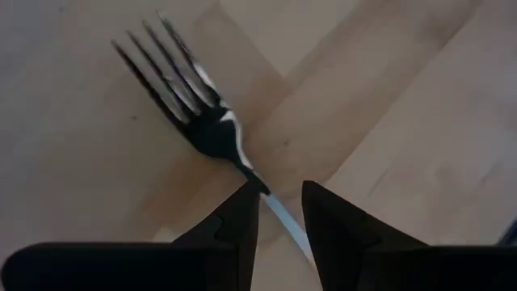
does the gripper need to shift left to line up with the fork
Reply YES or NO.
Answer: YES
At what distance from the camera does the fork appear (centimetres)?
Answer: 10.3 cm
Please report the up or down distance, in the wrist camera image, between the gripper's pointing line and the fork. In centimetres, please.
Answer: Up: 3.0 cm
